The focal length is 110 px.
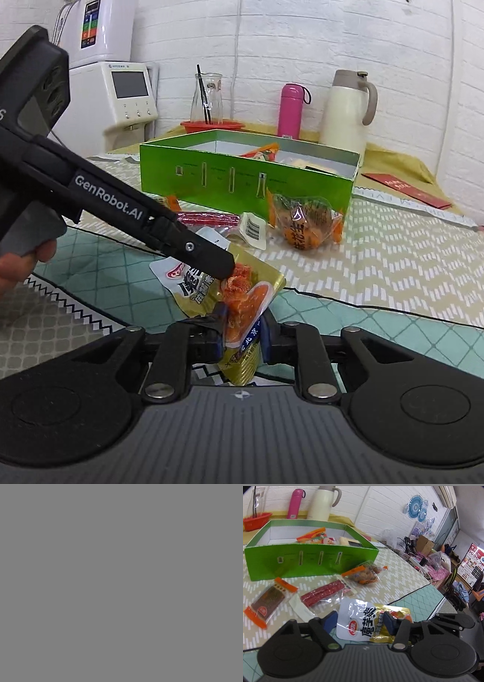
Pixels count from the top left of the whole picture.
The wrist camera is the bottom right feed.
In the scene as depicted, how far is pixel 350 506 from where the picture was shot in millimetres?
636

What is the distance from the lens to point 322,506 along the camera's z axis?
0.443 meters

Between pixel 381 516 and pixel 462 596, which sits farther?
pixel 462 596

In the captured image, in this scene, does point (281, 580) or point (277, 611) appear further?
point (281, 580)

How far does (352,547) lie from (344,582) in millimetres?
69

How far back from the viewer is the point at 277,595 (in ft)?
0.431

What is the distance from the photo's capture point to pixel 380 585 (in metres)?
0.268

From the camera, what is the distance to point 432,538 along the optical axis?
5.693 feet

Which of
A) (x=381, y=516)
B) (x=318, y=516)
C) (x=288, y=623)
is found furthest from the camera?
(x=381, y=516)

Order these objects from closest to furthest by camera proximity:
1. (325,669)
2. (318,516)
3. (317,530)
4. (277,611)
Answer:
(325,669), (277,611), (317,530), (318,516)

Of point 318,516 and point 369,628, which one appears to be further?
point 318,516

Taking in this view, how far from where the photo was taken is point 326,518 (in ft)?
1.685

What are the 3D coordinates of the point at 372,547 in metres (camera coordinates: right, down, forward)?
(0.013, -0.094, 0.261)

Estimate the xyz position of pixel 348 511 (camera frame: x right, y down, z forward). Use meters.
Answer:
(-0.138, -0.526, 0.662)

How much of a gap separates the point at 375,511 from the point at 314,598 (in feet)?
2.959

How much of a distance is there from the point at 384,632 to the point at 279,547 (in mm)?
207

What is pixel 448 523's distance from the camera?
174.9cm

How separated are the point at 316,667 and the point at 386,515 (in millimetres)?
1088

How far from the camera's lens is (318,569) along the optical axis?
19.9 centimetres

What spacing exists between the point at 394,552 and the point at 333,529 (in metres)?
0.308

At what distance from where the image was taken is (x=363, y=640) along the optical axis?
0.474ft

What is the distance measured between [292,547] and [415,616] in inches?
10.79

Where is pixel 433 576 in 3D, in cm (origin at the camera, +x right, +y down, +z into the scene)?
(57.6, -9.1, 85.5)
